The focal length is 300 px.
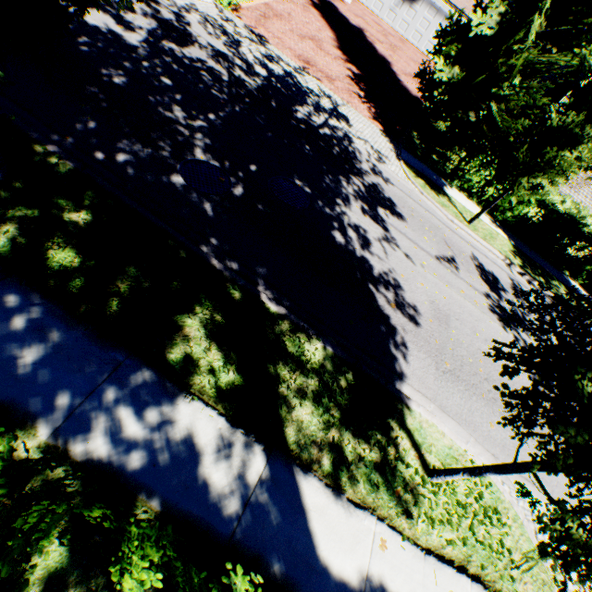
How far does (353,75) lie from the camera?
15742 mm

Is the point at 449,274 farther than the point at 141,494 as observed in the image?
Yes

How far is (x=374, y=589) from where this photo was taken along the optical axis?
362 centimetres

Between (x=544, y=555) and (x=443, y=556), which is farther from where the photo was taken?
(x=443, y=556)

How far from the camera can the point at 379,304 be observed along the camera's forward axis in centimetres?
684

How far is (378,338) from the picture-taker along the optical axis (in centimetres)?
623

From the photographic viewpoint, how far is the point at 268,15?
15.0 metres

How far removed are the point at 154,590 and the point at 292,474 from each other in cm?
176

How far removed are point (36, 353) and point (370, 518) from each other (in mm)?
4700

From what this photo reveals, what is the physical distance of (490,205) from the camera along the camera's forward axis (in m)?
11.4

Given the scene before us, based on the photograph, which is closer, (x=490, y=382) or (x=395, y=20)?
(x=490, y=382)

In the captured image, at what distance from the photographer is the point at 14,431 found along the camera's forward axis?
296 cm

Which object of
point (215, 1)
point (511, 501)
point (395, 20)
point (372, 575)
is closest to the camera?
point (372, 575)

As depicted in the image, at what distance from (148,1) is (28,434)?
13589 millimetres

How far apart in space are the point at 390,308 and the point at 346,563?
187 inches

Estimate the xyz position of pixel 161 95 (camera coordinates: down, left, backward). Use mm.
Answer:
(-5019, 3373, -7418)

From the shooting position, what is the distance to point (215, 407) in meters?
3.94

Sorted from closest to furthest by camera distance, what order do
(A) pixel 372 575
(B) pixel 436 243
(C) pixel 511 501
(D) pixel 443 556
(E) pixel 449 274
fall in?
(A) pixel 372 575 < (D) pixel 443 556 < (C) pixel 511 501 < (E) pixel 449 274 < (B) pixel 436 243

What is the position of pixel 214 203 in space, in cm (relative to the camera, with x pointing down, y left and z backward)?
(-192, 171, -618)

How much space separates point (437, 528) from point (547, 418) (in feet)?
8.52

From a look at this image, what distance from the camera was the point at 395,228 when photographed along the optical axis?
9.21m

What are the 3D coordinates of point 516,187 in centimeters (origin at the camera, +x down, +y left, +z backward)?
(-389, -790, -1059)

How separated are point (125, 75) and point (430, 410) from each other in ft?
33.7
